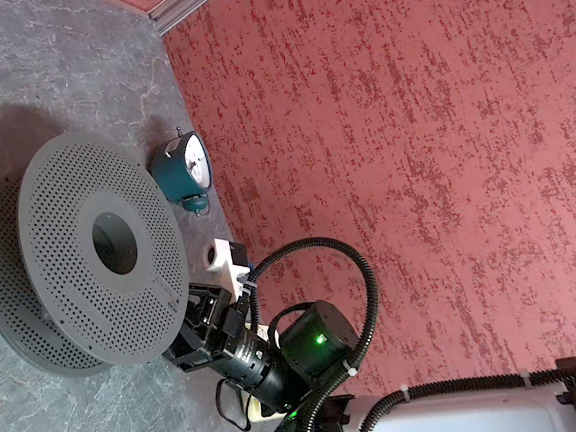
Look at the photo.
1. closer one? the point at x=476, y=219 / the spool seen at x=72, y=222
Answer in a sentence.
When the point at x=476, y=219 and the spool seen at x=72, y=222 are compared by distance to the camera, the closer is the spool seen at x=72, y=222.
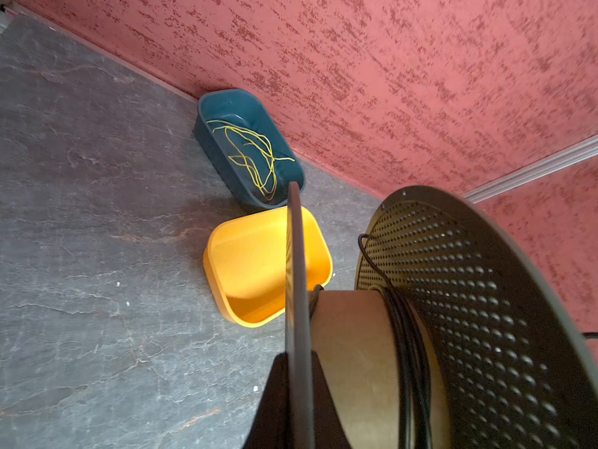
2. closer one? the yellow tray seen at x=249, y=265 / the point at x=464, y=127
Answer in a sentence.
When the yellow tray seen at x=249, y=265 and the point at x=464, y=127 are compared by distance to the camera, the closer is the yellow tray seen at x=249, y=265.
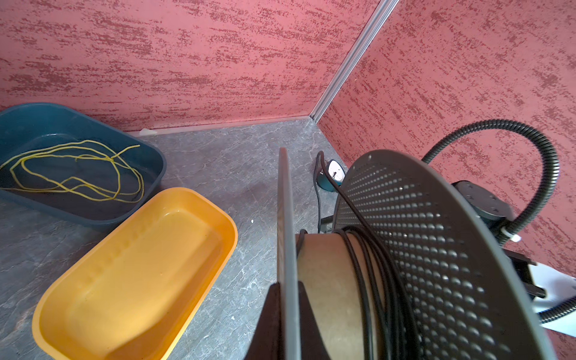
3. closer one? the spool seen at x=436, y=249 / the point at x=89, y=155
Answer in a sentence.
When the spool seen at x=436, y=249 and the point at x=89, y=155 are compared by distance to the camera, the closer is the spool seen at x=436, y=249.
